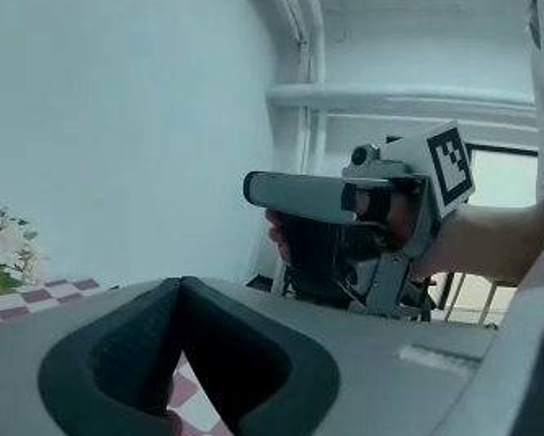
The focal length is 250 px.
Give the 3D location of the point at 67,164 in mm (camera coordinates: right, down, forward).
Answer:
(-601, -140, 554)

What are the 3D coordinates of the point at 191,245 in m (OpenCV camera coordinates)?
(-0.416, 0.159, 1.290)

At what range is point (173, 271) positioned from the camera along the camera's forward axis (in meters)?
1.207

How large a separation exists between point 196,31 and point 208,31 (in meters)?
0.103

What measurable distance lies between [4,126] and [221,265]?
4.704 ft

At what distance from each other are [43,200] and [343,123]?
2.103 metres

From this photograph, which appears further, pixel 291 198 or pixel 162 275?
pixel 162 275

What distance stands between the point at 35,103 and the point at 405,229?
800 millimetres

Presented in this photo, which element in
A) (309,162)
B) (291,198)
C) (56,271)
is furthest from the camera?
(309,162)

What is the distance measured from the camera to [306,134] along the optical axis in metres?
1.988

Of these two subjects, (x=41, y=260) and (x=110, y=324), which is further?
(x=41, y=260)

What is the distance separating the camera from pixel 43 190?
49.9 centimetres

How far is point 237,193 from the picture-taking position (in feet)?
5.333

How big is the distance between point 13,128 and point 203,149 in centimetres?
89.4

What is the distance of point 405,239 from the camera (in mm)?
182

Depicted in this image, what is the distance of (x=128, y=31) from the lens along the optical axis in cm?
60.9

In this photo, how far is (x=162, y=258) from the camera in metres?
1.099

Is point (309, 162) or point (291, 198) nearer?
point (291, 198)

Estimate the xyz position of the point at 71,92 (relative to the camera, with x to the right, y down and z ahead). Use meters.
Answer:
(-0.573, -0.359, 0.491)

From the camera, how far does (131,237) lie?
889mm

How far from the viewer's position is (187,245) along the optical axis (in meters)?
1.256

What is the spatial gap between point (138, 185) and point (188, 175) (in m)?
0.317

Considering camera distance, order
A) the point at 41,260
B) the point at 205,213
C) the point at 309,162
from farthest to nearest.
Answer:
the point at 309,162
the point at 205,213
the point at 41,260
